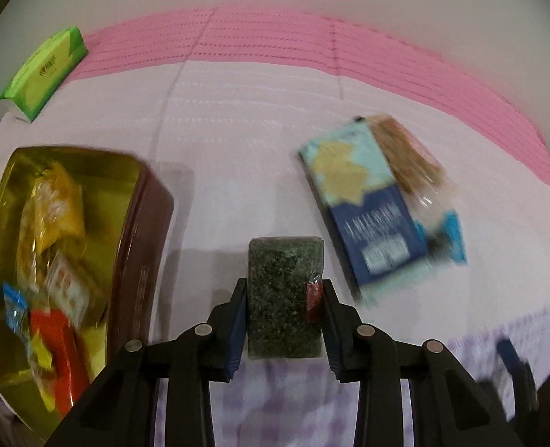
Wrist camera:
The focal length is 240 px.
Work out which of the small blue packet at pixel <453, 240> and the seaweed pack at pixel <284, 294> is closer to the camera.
the seaweed pack

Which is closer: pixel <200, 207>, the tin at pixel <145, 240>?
the tin at pixel <145, 240>

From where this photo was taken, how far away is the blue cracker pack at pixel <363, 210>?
approximately 13.7 cm

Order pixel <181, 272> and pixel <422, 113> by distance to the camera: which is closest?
pixel <181, 272>

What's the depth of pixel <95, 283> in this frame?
approximately 12.5 cm

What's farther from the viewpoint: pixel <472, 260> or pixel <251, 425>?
pixel <472, 260>

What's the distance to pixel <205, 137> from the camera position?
approximately 16.0 cm

